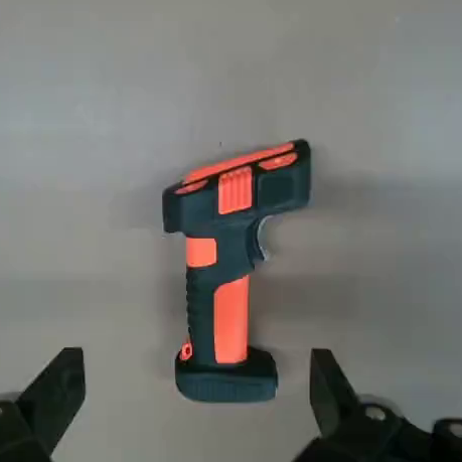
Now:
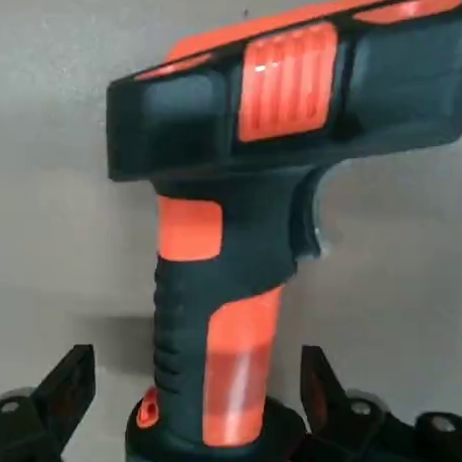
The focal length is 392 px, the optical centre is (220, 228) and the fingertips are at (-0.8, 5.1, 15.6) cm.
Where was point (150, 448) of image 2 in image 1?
[187, 366]
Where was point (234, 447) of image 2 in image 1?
[231, 363]
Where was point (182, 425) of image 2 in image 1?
[204, 352]
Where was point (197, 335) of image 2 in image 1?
[208, 304]
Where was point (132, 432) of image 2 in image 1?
[178, 362]
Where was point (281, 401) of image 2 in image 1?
[259, 348]
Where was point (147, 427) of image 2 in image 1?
[186, 359]
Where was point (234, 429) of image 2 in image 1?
[230, 353]
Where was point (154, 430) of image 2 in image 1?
[190, 359]
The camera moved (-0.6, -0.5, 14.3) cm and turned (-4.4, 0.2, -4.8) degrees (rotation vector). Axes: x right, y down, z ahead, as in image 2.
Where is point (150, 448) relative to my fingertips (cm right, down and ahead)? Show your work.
Match in image 1: (187, 366)
Lens distortion: small
With the camera's turn undone = (187, 366) rotated by (4.4, -0.2, 4.8) degrees = (176, 330)
Disparity in y = 330 − 448 = -118 px
Pixels from centre = 330 − 228 = 102 px
Depth = (focal length × move down − pixels from centre × move ahead) ÷ disparity = (392 × (-0.5) − 102 × 14.3) ÷ (-118) = (-196 − 1458.6) ÷ (-118) = -1654.6 ÷ (-118) = 14.0 cm
Right of the camera = (x − centre x) × depth ÷ focal length = (150 − 220) × 14.0 ÷ 392 = -2.5 cm
Down from the camera = (y − centre y) × depth ÷ focal length = (448 − 228) × 14.0 ÷ 392 = 7.9 cm
Offset = (right, down, depth) − fingertips = (-2.5, 7.9, 14.0) − (-0.8, 5.1, 15.6) = (-1.7, 2.8, -1.6) cm
Is that point where the fingertips would close? no
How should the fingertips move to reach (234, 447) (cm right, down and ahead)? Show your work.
Match in image 1: (231, 363)
Lens distortion: small
With the camera's turn undone = (231, 363) rotated by (4.4, -0.2, 4.8) degrees = (220, 331)
Disparity in y = 331 − 447 = -116 px
Pixels from centre = 331 − 228 = 103 px
Depth = (focal length × move down − pixels from centre × move ahead) ÷ disparity = (392 × (-0.5) − 103 × 14.3) ÷ (-116) = (-196 − 1472.9) ÷ (-116) = -1668.9 ÷ (-116) = 14.4 cm
Right of the camera = (x − centre x) × depth ÷ focal length = (234 − 220) × 14.4 ÷ 392 = 0.5 cm
Down from the camera = (y − centre y) × depth ÷ focal length = (447 − 228) × 14.4 ÷ 392 = 8.0 cm
Offset = (right, down, depth) − fingertips = (0.5, 8.0, 14.4) − (-0.8, 5.1, 15.6) = (1.3, 2.9, -1.2) cm
Is that point where the fingertips would close? no
